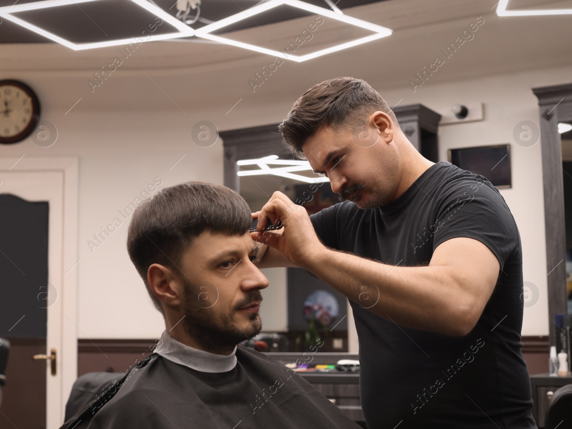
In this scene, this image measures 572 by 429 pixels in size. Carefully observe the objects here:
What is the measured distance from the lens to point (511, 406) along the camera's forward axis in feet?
4.47

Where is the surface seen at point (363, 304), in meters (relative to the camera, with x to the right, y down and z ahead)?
(0.17, 0.20, 1.28)

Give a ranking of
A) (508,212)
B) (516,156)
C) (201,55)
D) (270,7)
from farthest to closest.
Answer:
(201,55) > (516,156) > (270,7) > (508,212)

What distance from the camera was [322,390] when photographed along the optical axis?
3.43m

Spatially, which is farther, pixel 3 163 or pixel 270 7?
pixel 3 163

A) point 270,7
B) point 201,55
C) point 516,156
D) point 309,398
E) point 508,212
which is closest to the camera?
point 508,212

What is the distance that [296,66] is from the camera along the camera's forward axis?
4.27 meters

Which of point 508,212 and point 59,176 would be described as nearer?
point 508,212

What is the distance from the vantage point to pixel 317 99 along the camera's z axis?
5.35ft

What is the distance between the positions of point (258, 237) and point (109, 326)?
133 inches

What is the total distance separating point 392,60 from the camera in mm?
4020

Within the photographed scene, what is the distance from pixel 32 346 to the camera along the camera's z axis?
4.59 metres

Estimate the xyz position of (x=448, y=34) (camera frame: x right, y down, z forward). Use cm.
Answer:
(104, -116, 374)

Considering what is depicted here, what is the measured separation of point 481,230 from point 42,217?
416cm

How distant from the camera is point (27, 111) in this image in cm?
473

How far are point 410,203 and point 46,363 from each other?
12.8ft

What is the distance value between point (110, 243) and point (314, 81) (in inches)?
80.3

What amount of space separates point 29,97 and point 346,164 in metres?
3.93

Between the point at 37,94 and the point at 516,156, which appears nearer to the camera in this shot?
the point at 516,156

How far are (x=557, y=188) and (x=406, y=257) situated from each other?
2.30 meters

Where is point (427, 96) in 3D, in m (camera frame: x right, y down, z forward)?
(0.97, -0.81, 3.99)

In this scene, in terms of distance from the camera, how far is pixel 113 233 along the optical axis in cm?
465

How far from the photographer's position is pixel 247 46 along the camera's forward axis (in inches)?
131
